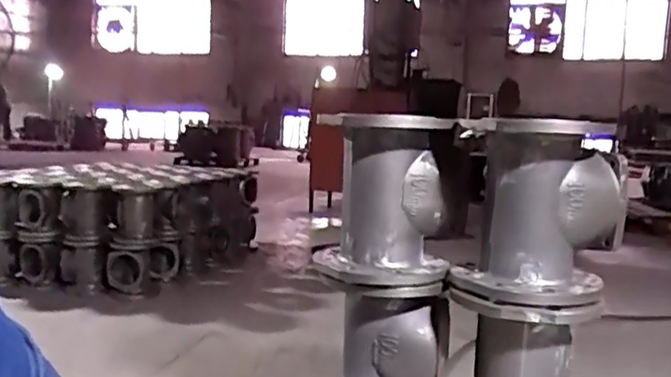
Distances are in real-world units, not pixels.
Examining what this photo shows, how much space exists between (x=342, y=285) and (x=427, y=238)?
0.170 meters

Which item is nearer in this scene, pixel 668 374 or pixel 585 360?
pixel 668 374

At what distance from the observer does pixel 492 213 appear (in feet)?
3.066

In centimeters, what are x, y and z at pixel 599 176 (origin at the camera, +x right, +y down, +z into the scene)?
(36.9, -1.7, 88.5)

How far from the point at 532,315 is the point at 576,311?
0.061 m

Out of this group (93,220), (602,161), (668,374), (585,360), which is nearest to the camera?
(602,161)

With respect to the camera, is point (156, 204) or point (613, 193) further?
point (156, 204)

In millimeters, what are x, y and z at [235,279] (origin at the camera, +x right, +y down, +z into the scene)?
(-442, 402, 2785)

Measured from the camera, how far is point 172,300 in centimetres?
250.5

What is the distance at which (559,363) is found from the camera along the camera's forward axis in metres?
0.911

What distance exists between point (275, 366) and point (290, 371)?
62mm

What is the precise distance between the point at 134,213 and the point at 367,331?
154.7 centimetres

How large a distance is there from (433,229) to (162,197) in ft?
5.883

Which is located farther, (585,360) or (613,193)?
(585,360)

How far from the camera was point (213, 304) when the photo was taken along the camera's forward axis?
8.016 feet

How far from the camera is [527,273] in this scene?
879mm

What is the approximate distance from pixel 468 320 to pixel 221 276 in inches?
44.16

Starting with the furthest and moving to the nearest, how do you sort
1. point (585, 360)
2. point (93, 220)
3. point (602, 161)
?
1. point (93, 220)
2. point (585, 360)
3. point (602, 161)

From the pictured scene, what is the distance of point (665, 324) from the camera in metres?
2.574

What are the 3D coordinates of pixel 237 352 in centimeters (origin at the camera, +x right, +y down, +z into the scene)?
(-32.0, 53.6, 206.5)

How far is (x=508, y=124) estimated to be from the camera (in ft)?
2.769

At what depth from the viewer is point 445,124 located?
90.0cm

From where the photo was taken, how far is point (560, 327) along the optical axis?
34.40 inches
